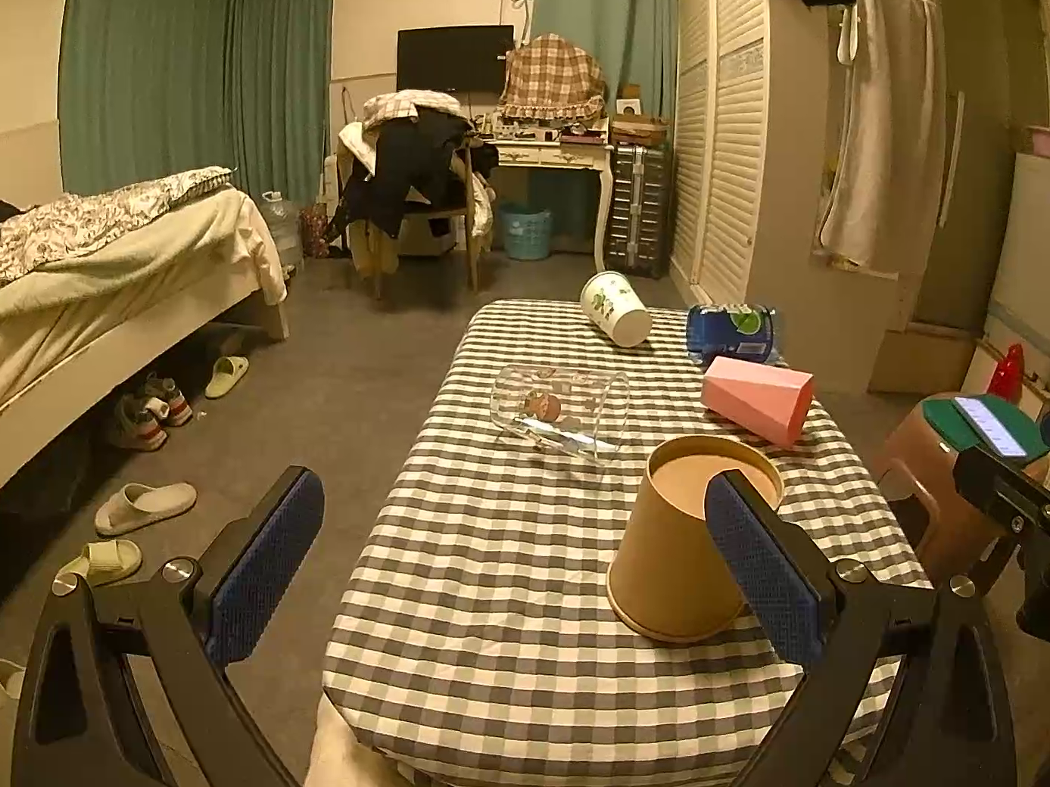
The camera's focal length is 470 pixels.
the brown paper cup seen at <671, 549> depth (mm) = 192
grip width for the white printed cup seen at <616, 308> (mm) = 62
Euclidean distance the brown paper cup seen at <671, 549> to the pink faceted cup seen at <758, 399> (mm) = 216
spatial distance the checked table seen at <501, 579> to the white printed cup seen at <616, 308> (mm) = 354
